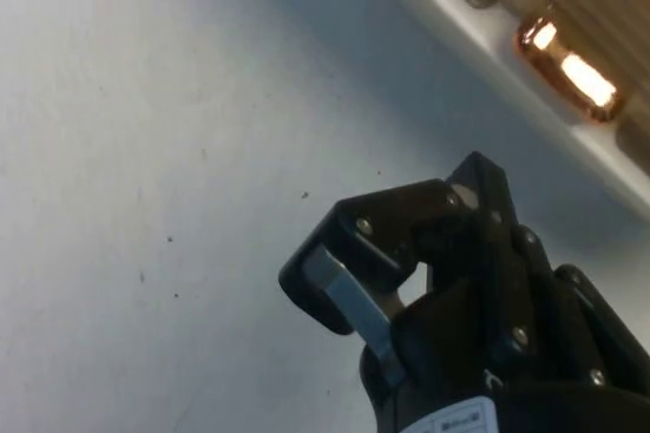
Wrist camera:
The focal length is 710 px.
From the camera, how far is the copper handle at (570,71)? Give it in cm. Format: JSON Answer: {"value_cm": 24}
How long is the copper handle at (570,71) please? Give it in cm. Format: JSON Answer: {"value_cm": 5}
